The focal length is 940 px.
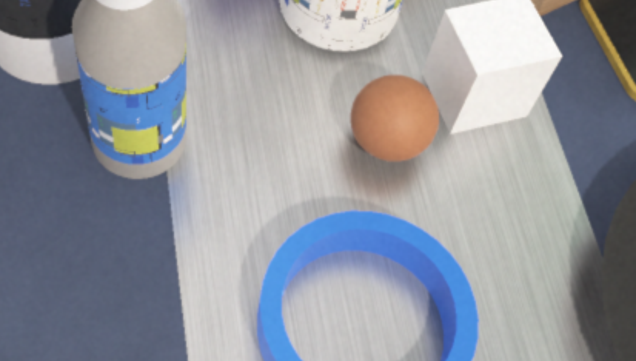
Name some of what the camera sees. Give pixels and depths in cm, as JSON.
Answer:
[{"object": "ball", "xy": [394, 118], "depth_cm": 44.9}]

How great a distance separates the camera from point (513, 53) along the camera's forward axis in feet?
1.493

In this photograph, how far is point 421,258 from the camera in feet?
1.444

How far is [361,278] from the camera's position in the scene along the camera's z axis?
0.451 metres

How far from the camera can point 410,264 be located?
451 millimetres

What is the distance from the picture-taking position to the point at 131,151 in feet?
1.433

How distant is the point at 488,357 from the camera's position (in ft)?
1.449

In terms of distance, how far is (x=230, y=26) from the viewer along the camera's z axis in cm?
51.1

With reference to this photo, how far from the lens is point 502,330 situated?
1.471 ft
